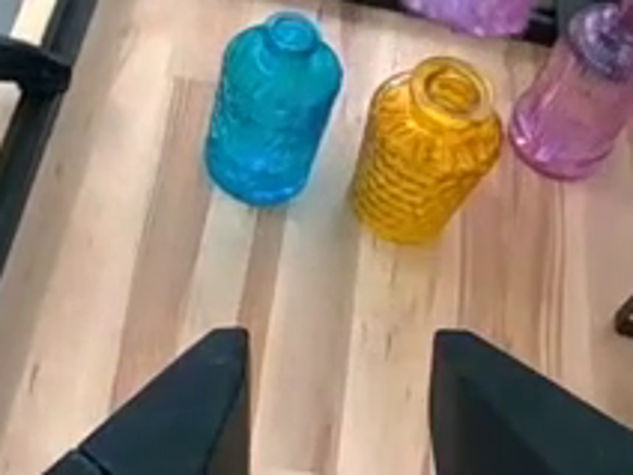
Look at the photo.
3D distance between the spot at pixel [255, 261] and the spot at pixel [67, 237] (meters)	0.102
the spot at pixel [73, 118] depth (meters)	0.559
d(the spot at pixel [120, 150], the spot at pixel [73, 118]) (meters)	0.036
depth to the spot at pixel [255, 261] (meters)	0.532
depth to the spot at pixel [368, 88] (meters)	0.621
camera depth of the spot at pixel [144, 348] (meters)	0.490
